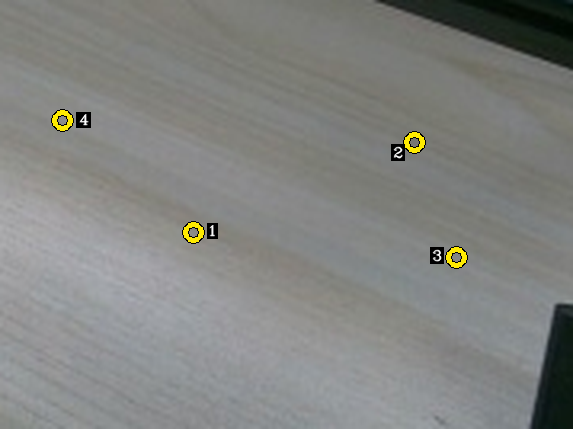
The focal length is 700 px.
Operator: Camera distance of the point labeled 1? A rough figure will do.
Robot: around 18 cm
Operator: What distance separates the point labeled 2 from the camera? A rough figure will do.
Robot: around 22 cm
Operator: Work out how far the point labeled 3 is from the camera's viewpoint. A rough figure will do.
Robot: around 20 cm
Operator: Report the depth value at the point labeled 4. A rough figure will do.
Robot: around 20 cm
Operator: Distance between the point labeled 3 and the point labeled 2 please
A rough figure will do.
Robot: around 4 cm
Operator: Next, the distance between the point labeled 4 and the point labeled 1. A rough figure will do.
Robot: around 6 cm
